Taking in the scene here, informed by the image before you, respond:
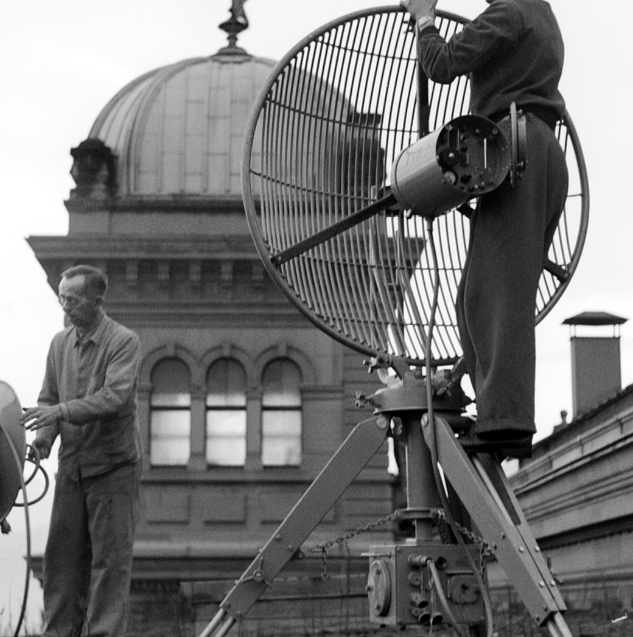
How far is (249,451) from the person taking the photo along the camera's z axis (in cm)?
2928

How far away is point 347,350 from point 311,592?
676 cm

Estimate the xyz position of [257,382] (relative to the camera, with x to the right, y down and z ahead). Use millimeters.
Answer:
(-1051, 1152, 29335)

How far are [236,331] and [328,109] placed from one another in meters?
22.4

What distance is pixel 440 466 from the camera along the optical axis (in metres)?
5.94

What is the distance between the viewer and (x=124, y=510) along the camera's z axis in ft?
26.4

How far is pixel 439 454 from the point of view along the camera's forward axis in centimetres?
594

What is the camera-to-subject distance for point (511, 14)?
583 cm

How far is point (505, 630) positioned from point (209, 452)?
20.4 metres

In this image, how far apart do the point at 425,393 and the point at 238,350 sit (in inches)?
919

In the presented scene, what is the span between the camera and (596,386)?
22.8 m

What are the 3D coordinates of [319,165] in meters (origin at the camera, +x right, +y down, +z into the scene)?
(0.01, -0.65, 6.94)

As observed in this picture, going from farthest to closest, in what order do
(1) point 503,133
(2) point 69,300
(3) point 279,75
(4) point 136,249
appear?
(4) point 136,249, (2) point 69,300, (3) point 279,75, (1) point 503,133

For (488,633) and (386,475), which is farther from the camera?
(386,475)

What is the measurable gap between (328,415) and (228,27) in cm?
858

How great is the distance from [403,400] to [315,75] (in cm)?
159

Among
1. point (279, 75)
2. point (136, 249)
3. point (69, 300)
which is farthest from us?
point (136, 249)

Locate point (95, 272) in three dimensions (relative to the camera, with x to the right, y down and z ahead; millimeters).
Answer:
(-1127, -236, 8332)

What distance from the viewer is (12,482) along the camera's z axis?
22.9ft

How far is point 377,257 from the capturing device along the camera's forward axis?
6809 millimetres

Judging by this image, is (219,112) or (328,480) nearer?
(328,480)

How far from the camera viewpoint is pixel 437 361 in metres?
6.45

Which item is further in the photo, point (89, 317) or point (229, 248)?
point (229, 248)
